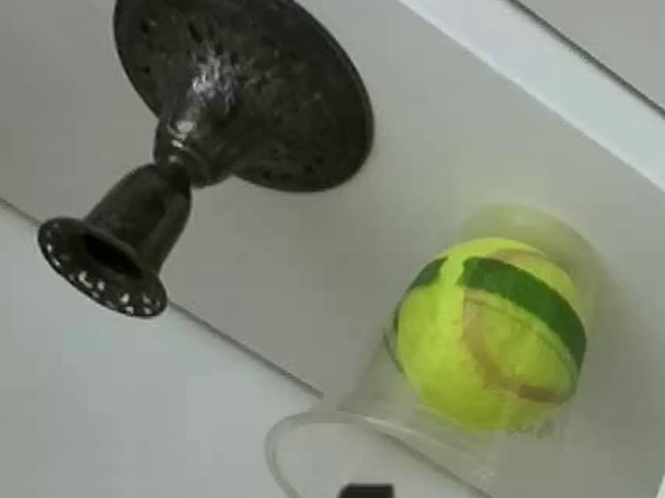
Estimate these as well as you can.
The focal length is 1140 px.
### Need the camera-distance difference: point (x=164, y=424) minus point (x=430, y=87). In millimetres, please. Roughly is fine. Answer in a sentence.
Relative to the camera, point (x=164, y=424) is deeper than point (x=430, y=87) by 160 millimeters.

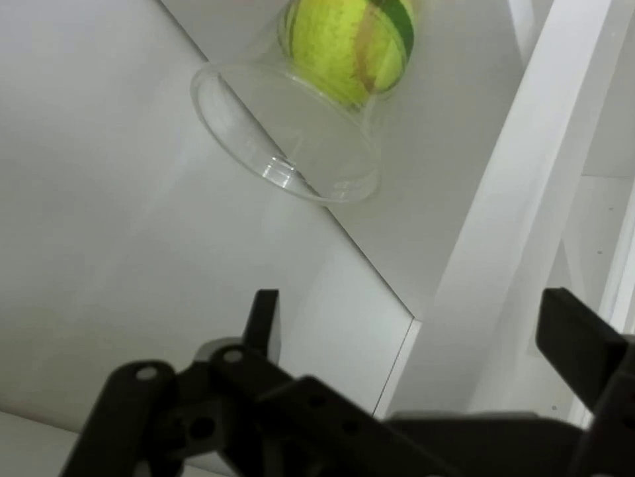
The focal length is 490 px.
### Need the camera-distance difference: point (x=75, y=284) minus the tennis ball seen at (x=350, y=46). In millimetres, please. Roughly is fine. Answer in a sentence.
Relative to the camera, point (x=75, y=284) is deeper than the tennis ball seen at (x=350, y=46) by 127 millimeters.

